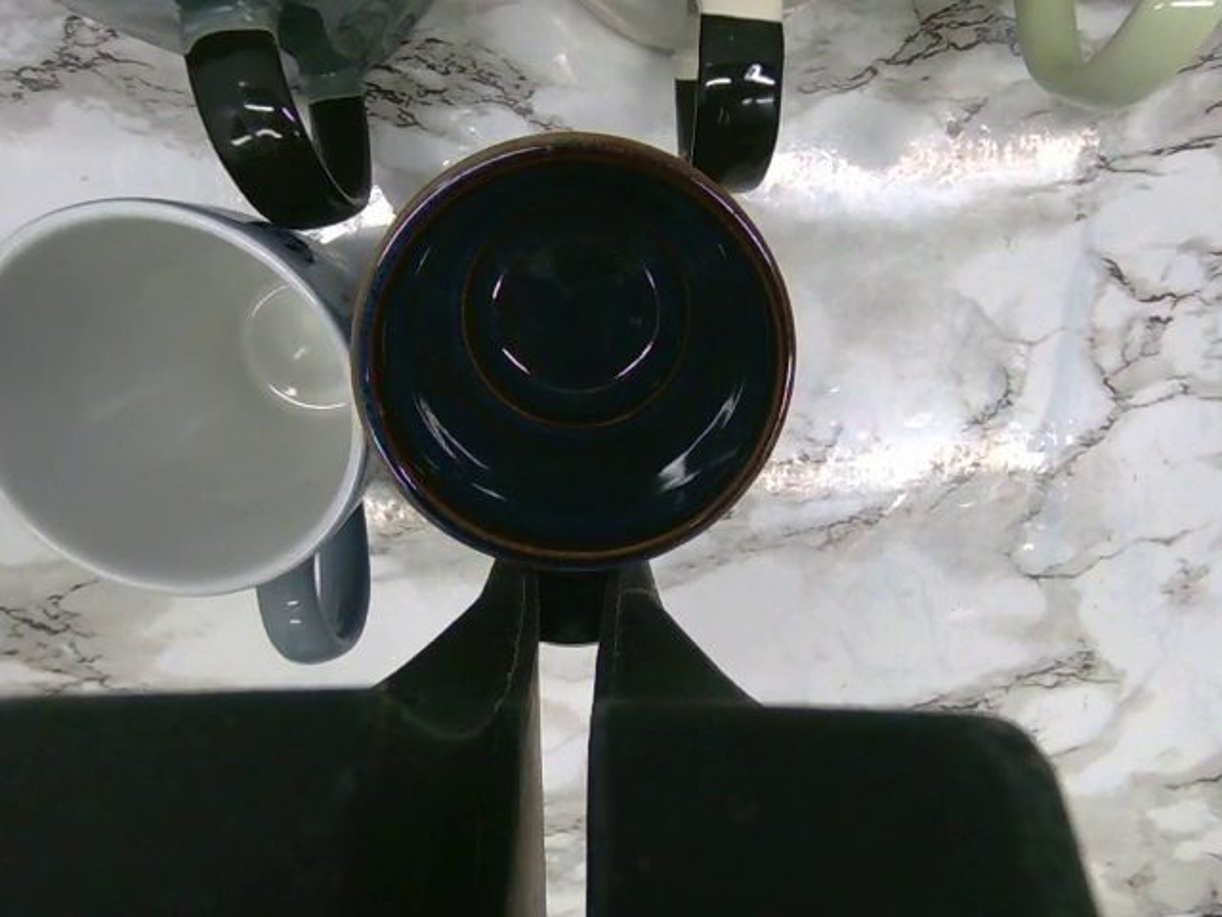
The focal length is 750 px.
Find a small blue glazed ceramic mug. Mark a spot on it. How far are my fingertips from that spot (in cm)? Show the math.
Where the fingertips would meet: at (583, 562), depth: about 14.9 cm
Small blue glazed ceramic mug: at (575, 323), depth: about 11.6 cm
Ahead = object depth - fingertip depth = 11.6 - 14.9 = -3.3 cm
Right of the fingertips: about 0.0 cm
Down from the fingertips: about -4.1 cm
Straight-line distance = sqrt(ahead^2 + right^2 + down^2) = sqrt((-3.3)^2 + 0.0^2 + (-4.1)^2) = 5.3 cm
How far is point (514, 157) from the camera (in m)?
0.098
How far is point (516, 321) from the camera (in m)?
0.115
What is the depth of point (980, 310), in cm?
21.6
